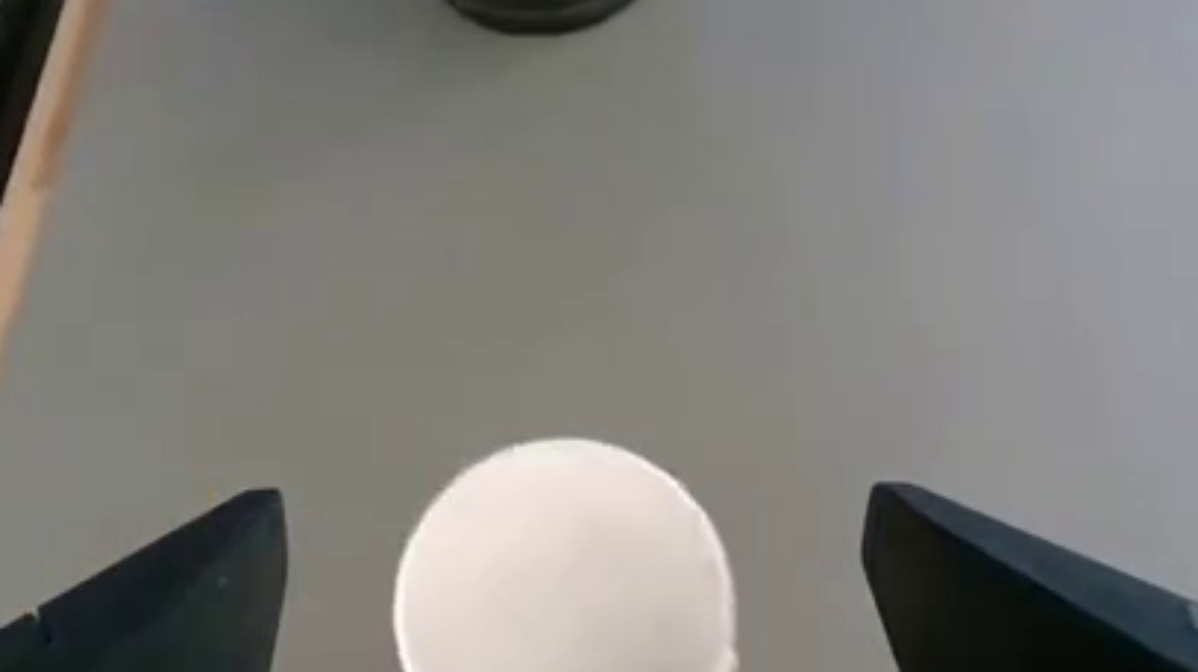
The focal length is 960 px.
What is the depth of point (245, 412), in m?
0.215
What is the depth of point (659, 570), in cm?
12.5
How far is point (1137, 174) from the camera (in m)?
0.213
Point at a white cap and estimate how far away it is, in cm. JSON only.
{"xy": [562, 576], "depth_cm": 12.5}
